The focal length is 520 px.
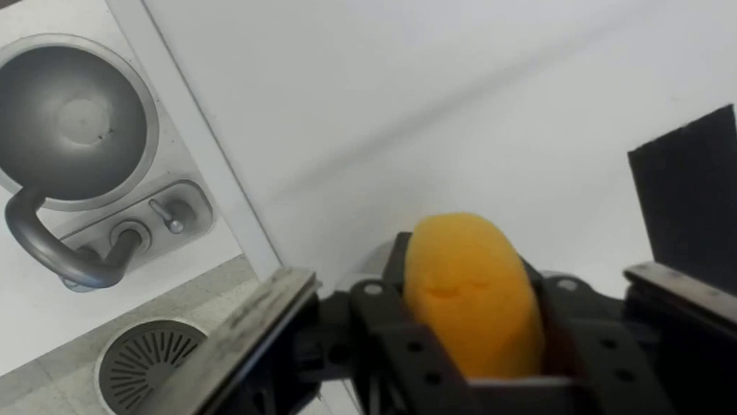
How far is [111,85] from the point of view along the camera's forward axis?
1.659ft

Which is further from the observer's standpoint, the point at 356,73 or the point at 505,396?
the point at 356,73

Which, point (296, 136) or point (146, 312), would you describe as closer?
point (296, 136)

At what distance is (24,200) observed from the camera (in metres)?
0.382

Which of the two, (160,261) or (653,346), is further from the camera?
(160,261)

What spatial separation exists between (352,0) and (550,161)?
93mm

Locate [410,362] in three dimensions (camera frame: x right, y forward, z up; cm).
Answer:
(0.8, 9.5, -2.8)

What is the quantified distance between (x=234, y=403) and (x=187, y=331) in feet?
3.420

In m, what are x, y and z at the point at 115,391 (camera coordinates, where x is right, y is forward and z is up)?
(-0.499, 1.024, -0.363)

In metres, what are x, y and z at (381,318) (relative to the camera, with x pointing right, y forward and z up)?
(0.003, 0.113, -0.024)

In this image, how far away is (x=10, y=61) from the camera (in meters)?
0.473

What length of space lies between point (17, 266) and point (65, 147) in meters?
0.126

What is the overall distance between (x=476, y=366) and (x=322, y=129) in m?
0.102

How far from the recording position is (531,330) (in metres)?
0.113

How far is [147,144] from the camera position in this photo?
512 millimetres

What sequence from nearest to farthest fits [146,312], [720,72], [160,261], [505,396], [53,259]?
[505,396] < [720,72] < [53,259] < [160,261] < [146,312]

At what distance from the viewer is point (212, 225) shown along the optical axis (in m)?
0.541

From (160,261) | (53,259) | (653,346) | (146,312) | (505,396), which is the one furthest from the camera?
(146,312)

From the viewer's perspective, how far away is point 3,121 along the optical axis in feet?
1.599

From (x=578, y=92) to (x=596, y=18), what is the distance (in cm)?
2.6

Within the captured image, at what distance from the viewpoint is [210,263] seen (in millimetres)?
550

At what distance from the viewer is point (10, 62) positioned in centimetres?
47.4

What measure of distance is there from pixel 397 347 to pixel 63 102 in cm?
52.8
